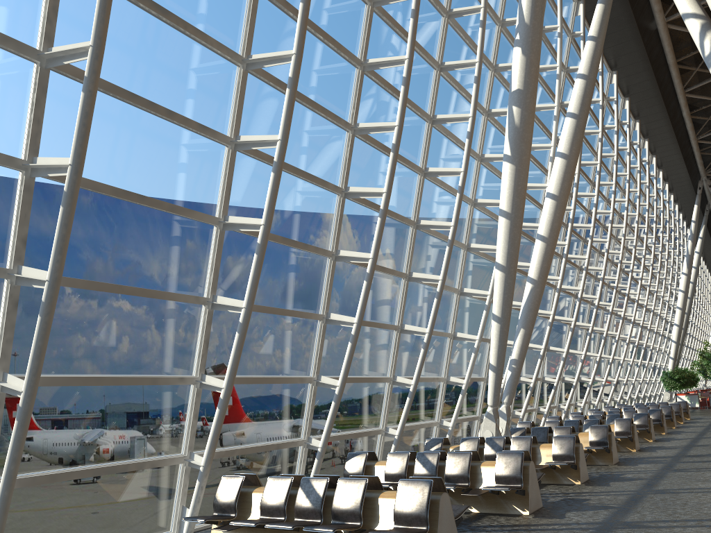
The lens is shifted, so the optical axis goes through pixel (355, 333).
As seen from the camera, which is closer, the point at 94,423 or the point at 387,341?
the point at 94,423

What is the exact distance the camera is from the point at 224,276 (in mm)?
8796

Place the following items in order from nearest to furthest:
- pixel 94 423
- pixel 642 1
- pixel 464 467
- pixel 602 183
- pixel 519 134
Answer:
pixel 94 423
pixel 464 467
pixel 519 134
pixel 642 1
pixel 602 183

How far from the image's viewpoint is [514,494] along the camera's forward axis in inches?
350

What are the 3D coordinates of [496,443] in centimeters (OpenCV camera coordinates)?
(282, 220, 1221)

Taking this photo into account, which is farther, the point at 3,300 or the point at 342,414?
the point at 342,414

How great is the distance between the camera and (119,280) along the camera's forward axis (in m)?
7.40

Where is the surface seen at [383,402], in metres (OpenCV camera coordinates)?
(0.60, 1.49, 13.06)

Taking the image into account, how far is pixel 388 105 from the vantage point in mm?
11642

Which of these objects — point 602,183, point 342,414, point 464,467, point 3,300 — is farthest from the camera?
point 602,183

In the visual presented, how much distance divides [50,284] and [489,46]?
12768 mm

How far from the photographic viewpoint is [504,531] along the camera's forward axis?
25.2 ft

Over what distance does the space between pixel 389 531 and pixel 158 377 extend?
3.77m

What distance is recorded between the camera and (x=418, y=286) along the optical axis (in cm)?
1362

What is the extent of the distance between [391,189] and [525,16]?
5.26 m

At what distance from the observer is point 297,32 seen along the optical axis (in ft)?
25.9

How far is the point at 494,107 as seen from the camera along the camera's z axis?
15.6m

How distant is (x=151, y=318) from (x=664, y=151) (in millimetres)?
32823

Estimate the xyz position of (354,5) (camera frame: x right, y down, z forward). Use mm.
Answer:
(-18, -5550, 10383)

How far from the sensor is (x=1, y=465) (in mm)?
6532

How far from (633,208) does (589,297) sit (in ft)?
34.2

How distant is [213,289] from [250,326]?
1.03 metres

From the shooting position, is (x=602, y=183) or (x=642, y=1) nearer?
(x=642, y=1)
